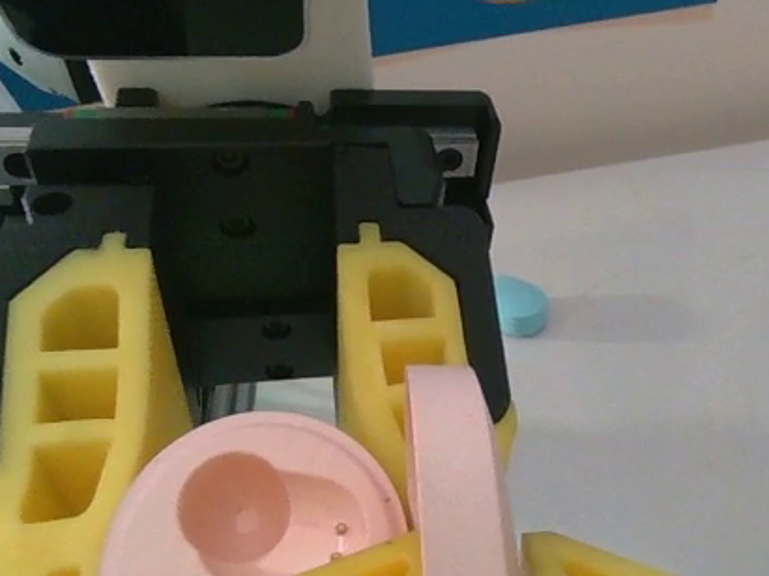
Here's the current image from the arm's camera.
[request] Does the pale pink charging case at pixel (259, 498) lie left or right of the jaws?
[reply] Left
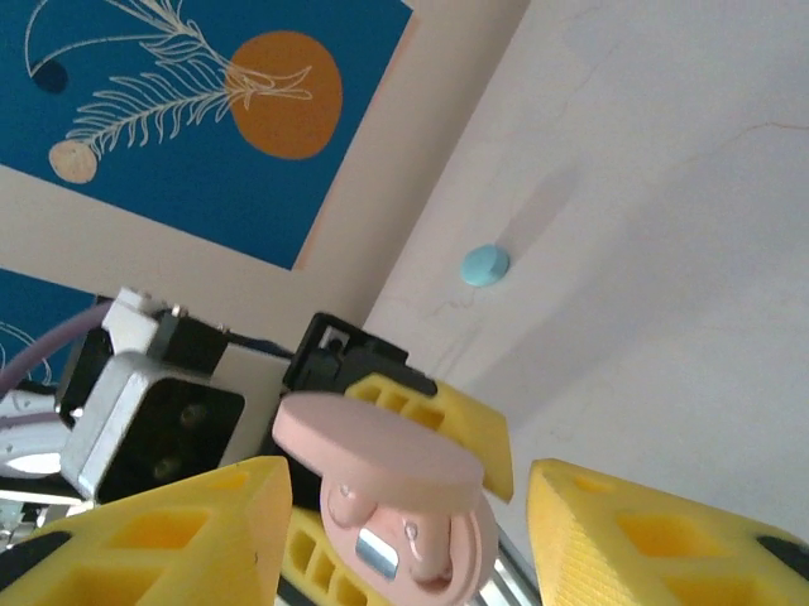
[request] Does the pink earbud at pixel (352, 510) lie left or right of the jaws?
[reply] Left
